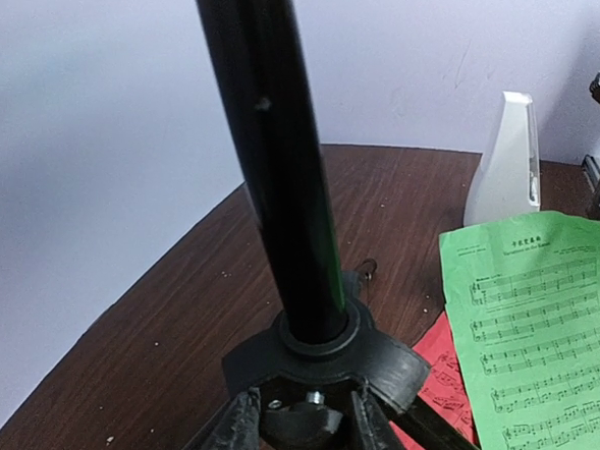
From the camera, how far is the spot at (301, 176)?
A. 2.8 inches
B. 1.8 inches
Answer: A.
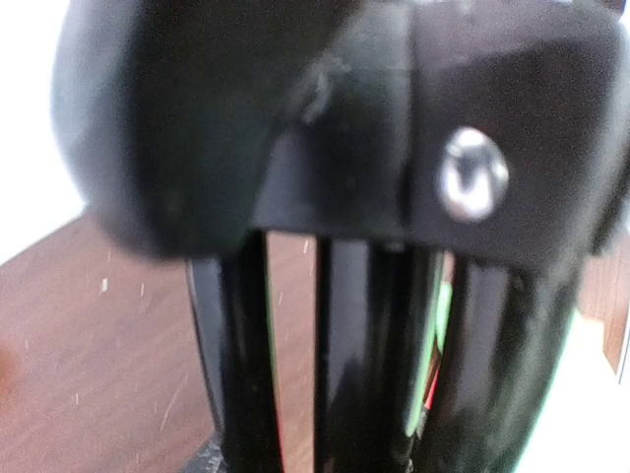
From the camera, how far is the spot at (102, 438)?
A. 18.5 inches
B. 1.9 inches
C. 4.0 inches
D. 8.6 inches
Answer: D.
